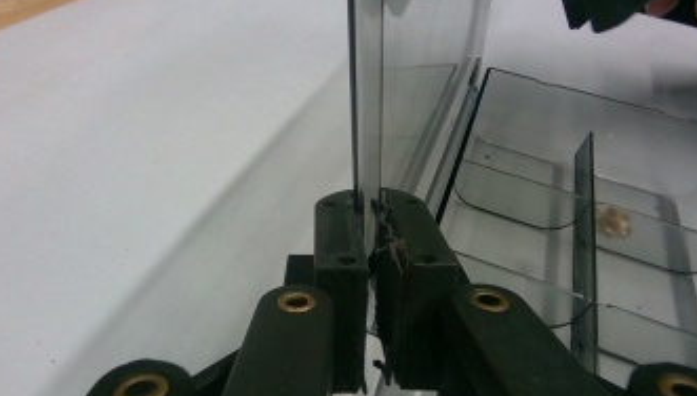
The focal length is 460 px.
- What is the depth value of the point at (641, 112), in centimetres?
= 23.6
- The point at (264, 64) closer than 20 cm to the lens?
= Nope.
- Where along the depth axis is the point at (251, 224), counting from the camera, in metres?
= 0.205
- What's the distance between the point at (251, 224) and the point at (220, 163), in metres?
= 0.047
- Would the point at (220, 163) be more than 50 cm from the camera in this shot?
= Nope.
